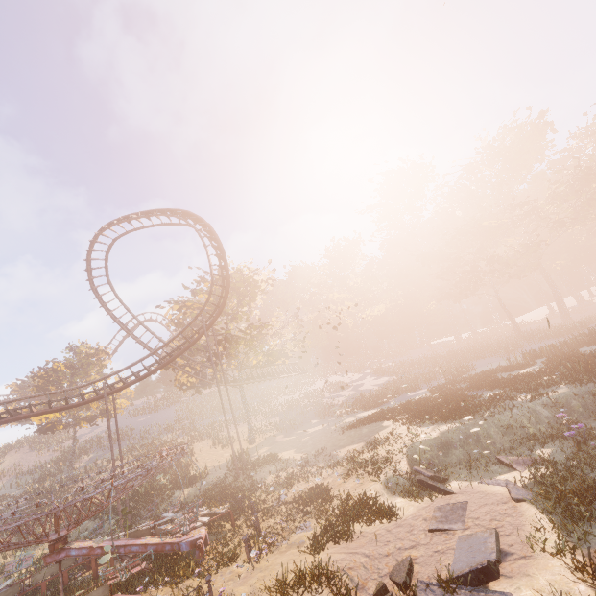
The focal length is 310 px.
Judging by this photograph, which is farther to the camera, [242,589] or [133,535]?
[133,535]

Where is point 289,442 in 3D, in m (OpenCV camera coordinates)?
(-0.80, 13.50, 28.60)

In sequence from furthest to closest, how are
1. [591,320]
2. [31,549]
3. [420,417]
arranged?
[591,320]
[31,549]
[420,417]

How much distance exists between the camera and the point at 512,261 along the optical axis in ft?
162

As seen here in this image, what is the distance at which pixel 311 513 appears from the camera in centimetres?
1194

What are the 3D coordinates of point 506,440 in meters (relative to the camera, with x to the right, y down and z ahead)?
(9.02, 6.16, 13.28)

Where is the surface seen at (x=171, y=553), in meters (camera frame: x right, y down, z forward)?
(-5.02, 10.13, 12.23)

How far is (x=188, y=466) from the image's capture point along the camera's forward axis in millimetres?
30570

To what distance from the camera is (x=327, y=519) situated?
1072 centimetres

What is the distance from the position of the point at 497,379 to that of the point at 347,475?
15.0 metres

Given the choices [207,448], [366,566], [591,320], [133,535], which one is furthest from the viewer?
[591,320]

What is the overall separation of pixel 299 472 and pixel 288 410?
83.9 ft

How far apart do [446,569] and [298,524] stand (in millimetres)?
6070

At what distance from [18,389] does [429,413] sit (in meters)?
67.8

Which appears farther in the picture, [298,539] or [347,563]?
[298,539]

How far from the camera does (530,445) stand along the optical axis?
1269 centimetres

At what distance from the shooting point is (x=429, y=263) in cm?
5608

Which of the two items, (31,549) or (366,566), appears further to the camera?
(31,549)

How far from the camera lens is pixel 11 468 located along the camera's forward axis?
152 feet

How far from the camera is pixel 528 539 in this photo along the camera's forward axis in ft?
22.9

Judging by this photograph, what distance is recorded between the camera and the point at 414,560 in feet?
26.2

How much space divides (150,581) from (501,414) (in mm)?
15827

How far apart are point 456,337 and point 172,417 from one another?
58.4 meters
